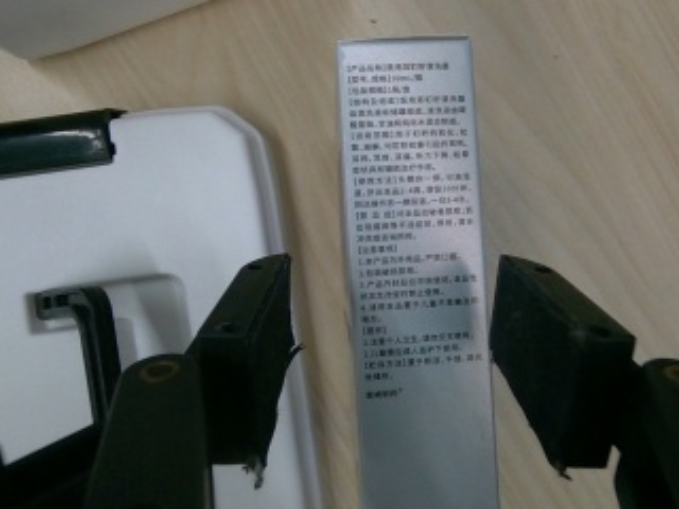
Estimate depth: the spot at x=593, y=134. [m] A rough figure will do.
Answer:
0.21 m
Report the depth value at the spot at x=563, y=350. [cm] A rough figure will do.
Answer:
7 cm
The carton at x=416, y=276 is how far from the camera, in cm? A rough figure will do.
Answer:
12 cm
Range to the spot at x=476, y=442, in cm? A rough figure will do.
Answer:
12 cm
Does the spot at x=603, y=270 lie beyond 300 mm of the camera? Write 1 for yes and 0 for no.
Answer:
0
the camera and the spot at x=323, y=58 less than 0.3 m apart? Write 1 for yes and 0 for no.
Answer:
1
